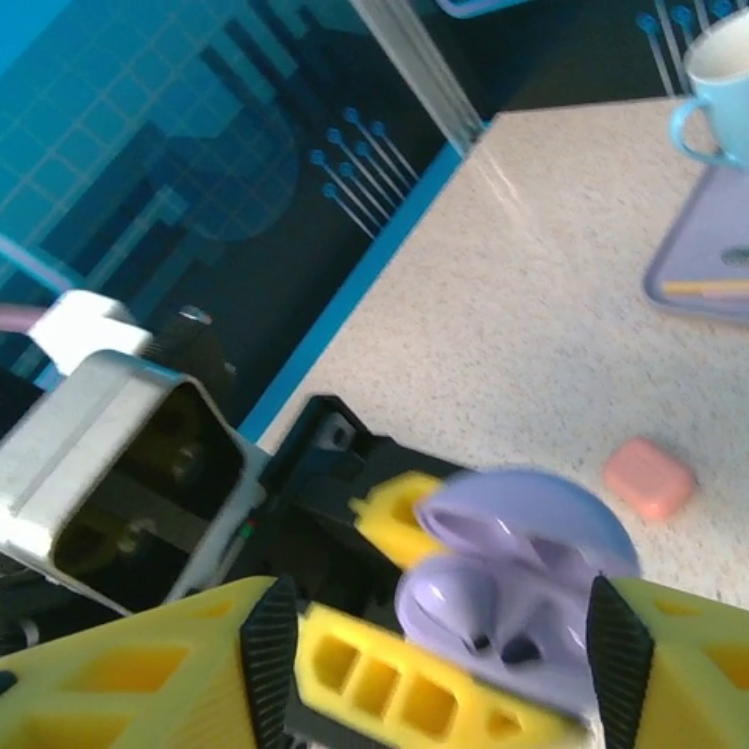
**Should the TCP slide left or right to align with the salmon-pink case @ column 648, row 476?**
right

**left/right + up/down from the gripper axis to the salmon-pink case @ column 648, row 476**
right 141 millimeters, down 164 millimeters

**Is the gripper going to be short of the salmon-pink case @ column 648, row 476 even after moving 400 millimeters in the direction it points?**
no

